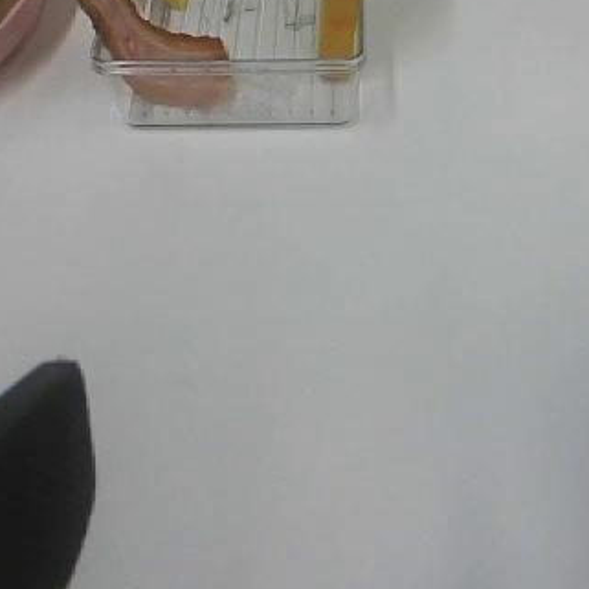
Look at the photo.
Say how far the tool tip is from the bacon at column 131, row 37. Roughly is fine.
36cm
